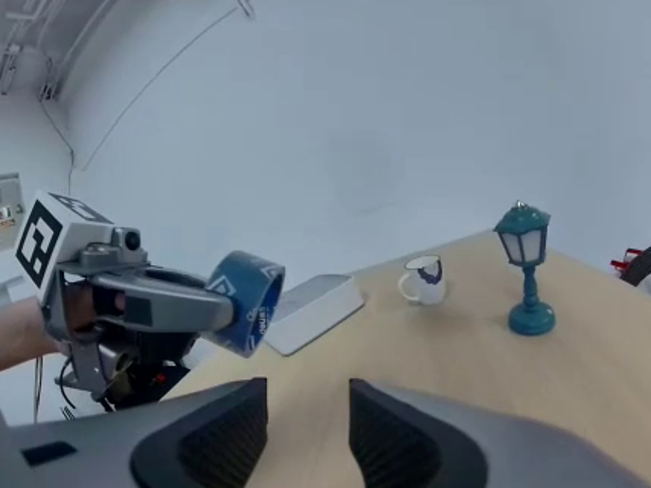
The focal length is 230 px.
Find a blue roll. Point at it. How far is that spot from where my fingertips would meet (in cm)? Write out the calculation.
Where the fingertips would meet: at (290, 378), depth ~ 10.7 cm
Blue roll: at (244, 301), depth ~ 16.5 cm
Ahead = object depth - fingertip depth = 16.5 - 10.7 = 5.8 cm
Right of the fingertips ~ -3.7 cm
Down from the fingertips ~ -3.0 cm
Total distance = sqrt(ahead**2 + right**2 + down**2) = sqrt(5.8**2 + (-3.7)**2 + (-3.0)**2) = 7.5 cm
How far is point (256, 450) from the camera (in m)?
0.10
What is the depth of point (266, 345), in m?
0.60
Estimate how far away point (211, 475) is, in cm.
6.3
